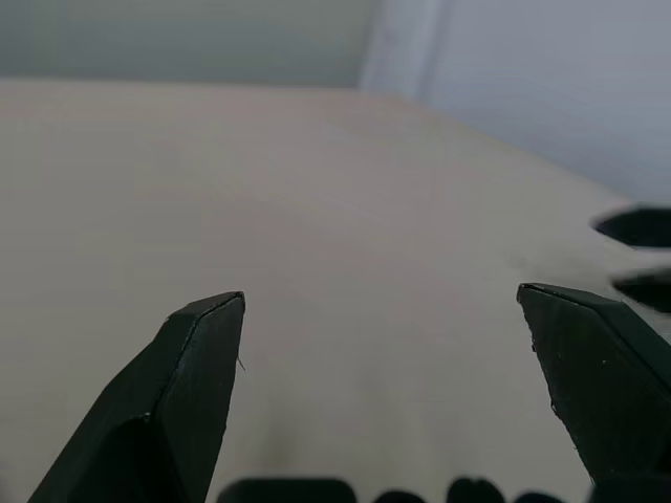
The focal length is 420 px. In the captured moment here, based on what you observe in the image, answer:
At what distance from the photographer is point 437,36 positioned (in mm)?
958

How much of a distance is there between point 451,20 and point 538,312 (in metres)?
1.02

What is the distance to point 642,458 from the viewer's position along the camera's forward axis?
6.3 centimetres

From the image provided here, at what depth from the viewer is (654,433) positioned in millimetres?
63

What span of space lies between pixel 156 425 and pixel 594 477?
76 millimetres

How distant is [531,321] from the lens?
9.8cm

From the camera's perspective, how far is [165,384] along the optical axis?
6.2cm

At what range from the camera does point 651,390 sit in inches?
2.46

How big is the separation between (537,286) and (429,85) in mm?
1019

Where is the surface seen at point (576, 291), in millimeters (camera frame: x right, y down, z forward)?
(51, 8, 87)

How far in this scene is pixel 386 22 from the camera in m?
1.02

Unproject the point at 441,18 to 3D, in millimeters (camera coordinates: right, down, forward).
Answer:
(244, -545, 939)

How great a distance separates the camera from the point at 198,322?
77 mm

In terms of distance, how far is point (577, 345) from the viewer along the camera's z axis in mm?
80

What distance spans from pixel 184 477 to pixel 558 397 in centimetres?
7.4

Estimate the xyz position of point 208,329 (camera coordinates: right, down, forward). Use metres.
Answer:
(-0.024, 0.014, 0.079)
